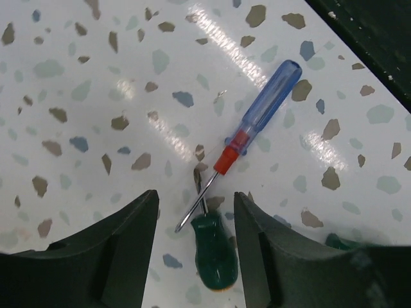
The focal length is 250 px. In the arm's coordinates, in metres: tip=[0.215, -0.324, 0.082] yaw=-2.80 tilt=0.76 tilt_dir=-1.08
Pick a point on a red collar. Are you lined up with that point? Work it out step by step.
Red collar: pixel (227, 160)
Where the gripper would land if lowered vertically: (209, 177)
Error right in the image ≈ 0.016 m
Error up in the image ≈ 0.017 m
Image right, in the arm's axes = (cos(yaw), sin(yaw)) = (cos(-2.80), sin(-2.80)) = (-0.942, -0.335)
Image up, in the arm's axes = (-sin(yaw), cos(yaw)) = (0.335, -0.942)
Move = error right * image right + error up * image up = 0.016 * (-0.942, -0.335) + 0.017 * (0.335, -0.942) = (-0.009, -0.021) m
Goal = tip + move = (0.215, -0.324) + (-0.009, -0.021) = (0.206, -0.345) m
Length of the move = sqrt((-0.009)^2 + (-0.021)^2) = 0.023 m
Lined up (within 0.02 m)? 0.023 >= 0.02, so no
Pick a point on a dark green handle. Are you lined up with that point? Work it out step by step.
Dark green handle: pixel (215, 253)
Where the gripper would land if lowered vertically: (209, 177)
Error right in the image ≈ 0.008 m
Error up in the image ≈ -0.056 m
Image right, in the arm's axes = (cos(yaw), sin(yaw)) = (cos(-2.80), sin(-2.80)) = (-0.942, -0.335)
Image up, in the arm's axes = (-sin(yaw), cos(yaw)) = (0.335, -0.942)
Move = error right * image right + error up * image up = 0.008 * (-0.942, -0.335) + (-0.056) * (0.335, -0.942) = (-0.026, 0.050) m
Goal = tip + move = (0.215, -0.324) + (-0.026, 0.050) = (0.189, -0.274) m
Length of the move = sqrt((-0.026)^2 + 0.050^2) = 0.056 m
Lined up (within 0.02 m)? 0.056 >= 0.02, so no
